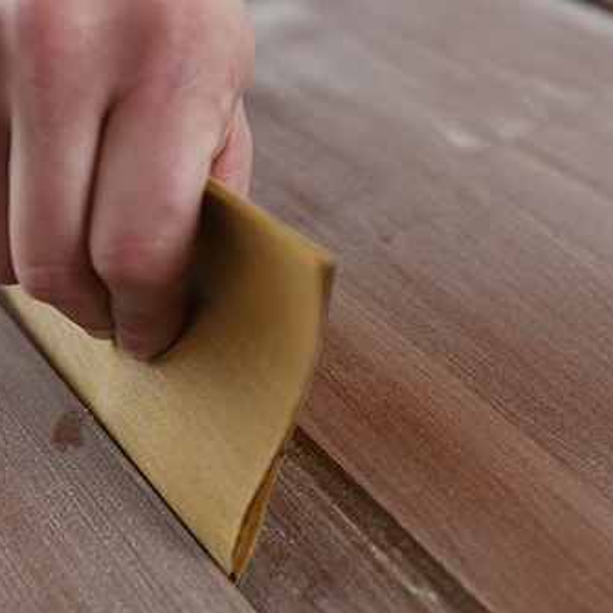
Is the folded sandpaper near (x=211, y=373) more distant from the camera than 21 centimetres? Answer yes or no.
yes
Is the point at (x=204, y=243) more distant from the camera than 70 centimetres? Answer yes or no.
no
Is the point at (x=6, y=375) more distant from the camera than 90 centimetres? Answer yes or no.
no
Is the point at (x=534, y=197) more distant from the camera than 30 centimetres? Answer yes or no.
yes
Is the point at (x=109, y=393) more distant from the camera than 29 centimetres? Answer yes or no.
yes
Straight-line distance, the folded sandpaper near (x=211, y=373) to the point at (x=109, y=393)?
About 39 millimetres apart.
